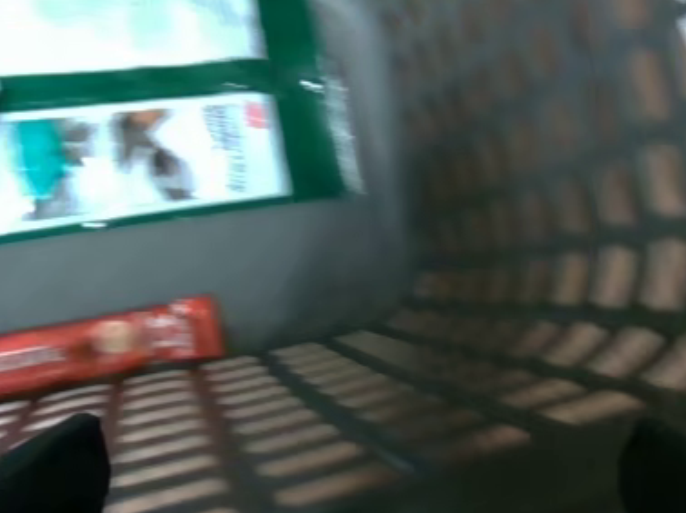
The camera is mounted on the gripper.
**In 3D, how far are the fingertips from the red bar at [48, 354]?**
9.9 inches.

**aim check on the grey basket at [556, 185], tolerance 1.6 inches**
No.

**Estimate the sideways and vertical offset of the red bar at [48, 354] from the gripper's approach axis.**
6.1 inches left; 4.2 inches down.

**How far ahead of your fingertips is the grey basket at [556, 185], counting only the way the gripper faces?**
7.4 inches.

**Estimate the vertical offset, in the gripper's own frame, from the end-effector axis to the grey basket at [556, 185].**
1.0 inches down.

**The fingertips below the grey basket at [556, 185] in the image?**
Yes.

